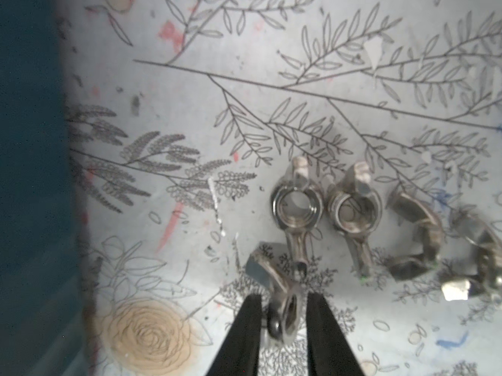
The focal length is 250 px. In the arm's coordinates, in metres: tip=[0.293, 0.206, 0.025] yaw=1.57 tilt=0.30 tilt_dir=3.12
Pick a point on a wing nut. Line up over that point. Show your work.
Wing nut: at (283, 313)
Spot straight below the gripper: (284, 308)
Gap right in the picture: about 0.000 m
Gap up in the picture: about -0.001 m
Picture right, in the arm's axes = (cos(yaw), sin(yaw)) = (cos(1.57), sin(1.57)) = (0.001, 1.000)
Picture up, in the arm's axes = (-sin(yaw), cos(yaw)) = (-1.000, 0.001)
Move = gap right * picture right + gap up * picture up = 0.000 * (0.001, 1.000) + (-0.001) * (-1.000, 0.001) = (0.001, 0.000) m
Goal = tip + move = (0.293, 0.206) + (0.001, 0.000) = (0.294, 0.206) m
Length of the move = sqrt(0.001^2 + 0.000^2) = 0.001 m
Lined up to begin with (within 0.02 m)? 0.001 < 0.02, so yes
